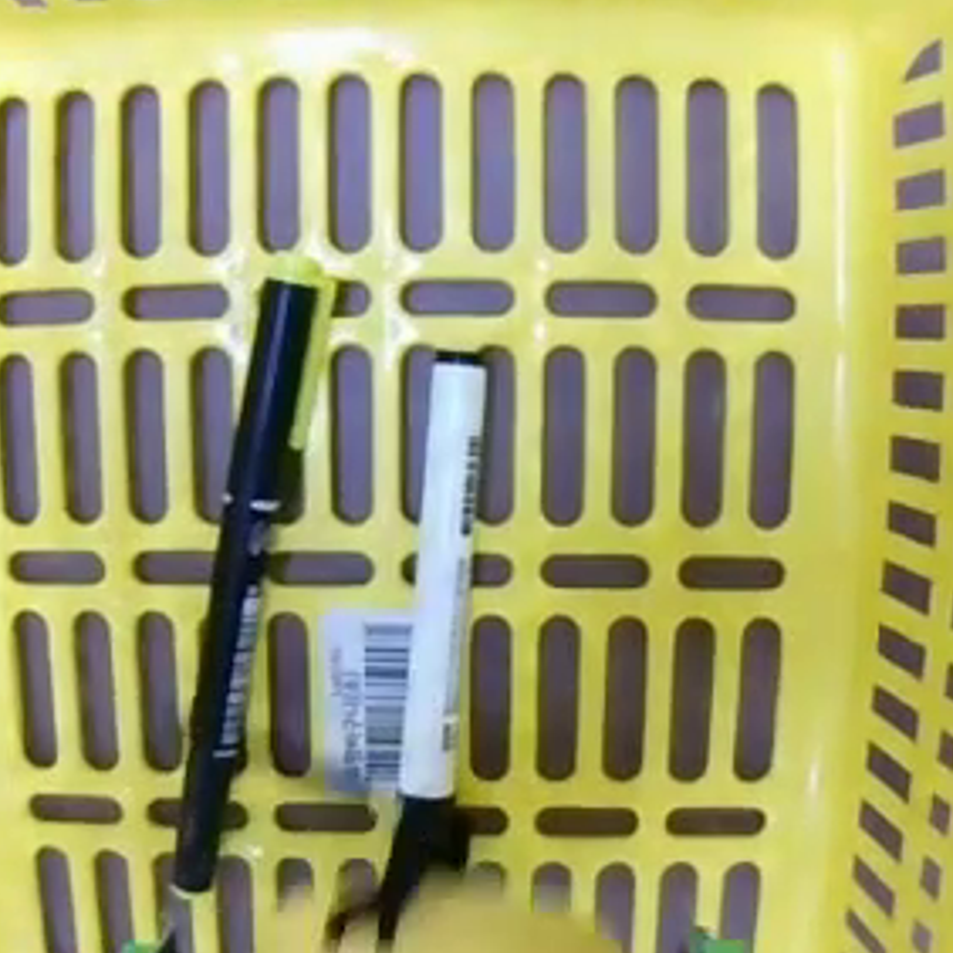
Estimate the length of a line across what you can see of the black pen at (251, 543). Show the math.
Physical span ≈ 12.6 cm
Opposite edges: (190, 894), (296, 285)
Span in pixels = √((296 - 190)² + (894 - 285)²) = 618 px
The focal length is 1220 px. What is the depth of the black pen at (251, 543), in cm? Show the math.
Depth = focal length × physical span / span in pixels = 1220 × 12.6 / 618 = 24.9 cm
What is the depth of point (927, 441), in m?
0.20
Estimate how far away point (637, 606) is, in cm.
24.3
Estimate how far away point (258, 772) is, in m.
0.25
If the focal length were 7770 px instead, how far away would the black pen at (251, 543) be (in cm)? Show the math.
Depth = focal length × physical span / span in pixels = 7770 × 12.6 / 618 = 158.4 cm
